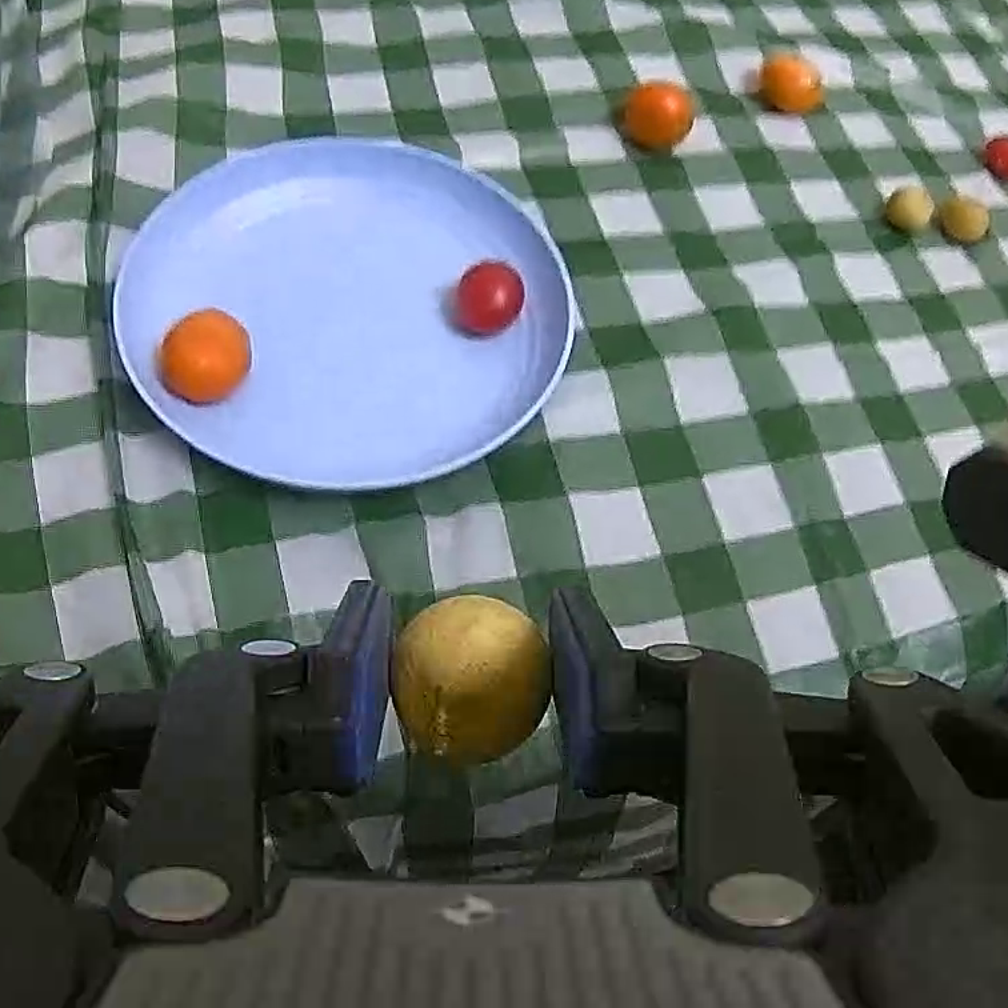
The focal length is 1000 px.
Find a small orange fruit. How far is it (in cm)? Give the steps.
Position in the image: (203, 355)
Opposite edges: (181, 398), (226, 314)
Apparent size = sqrt((226 - 181)^2 + (398 - 314)^2) = 95 px
Real size: about 3.8 cm
Depth = focal length * real size / apparent size = 1000 * 3.8 / 95 = 40.0 cm
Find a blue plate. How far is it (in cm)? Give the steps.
Position in the image: (355, 435)
Opposite edges: (113, 306), (577, 325)
Apparent size = sqrt((577 - 113)^2 + (325 - 306)^2) = 464 px
Real size: about 19.7 cm
Depth = focal length * real size / apparent size = 1000 * 19.7 / 464 = 42.5 cm
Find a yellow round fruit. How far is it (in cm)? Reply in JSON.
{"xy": [470, 680], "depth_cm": 12.4}
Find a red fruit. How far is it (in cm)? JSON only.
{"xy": [487, 296], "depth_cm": 42.5}
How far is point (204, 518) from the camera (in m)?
0.364
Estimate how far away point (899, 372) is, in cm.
45.1
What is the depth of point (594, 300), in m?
0.457
